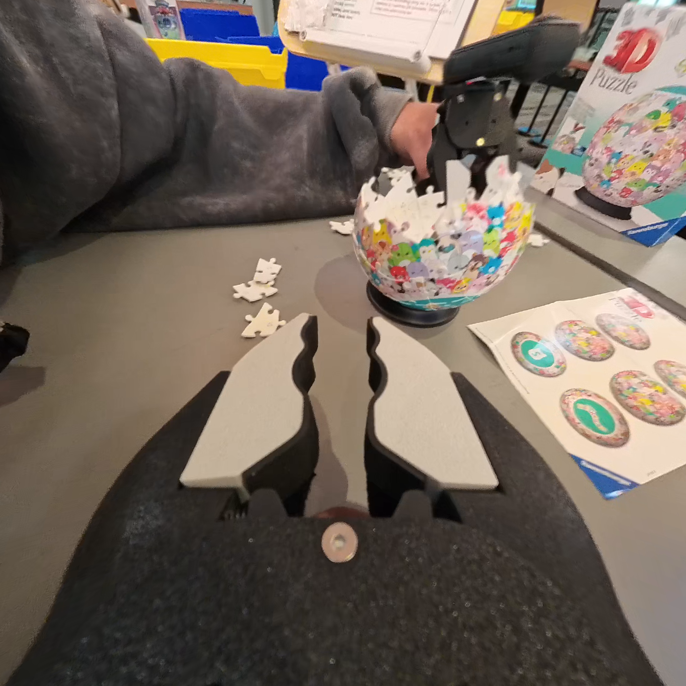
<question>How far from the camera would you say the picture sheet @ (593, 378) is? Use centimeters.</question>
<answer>23.0 centimeters, roughly.</answer>
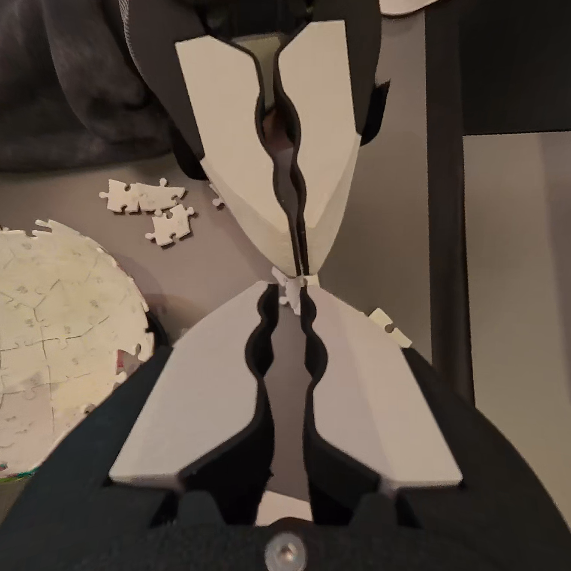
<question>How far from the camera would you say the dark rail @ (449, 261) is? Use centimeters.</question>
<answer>22.8 centimeters, roughly.</answer>
